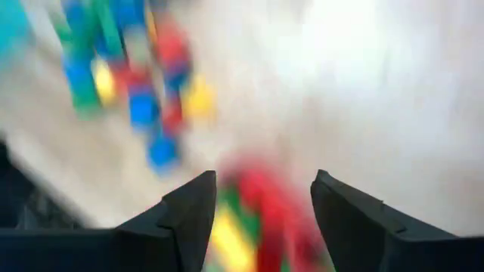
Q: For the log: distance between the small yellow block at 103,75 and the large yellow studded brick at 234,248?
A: roughly 25.4 centimetres
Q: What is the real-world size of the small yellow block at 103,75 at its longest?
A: roughly 5.5 centimetres
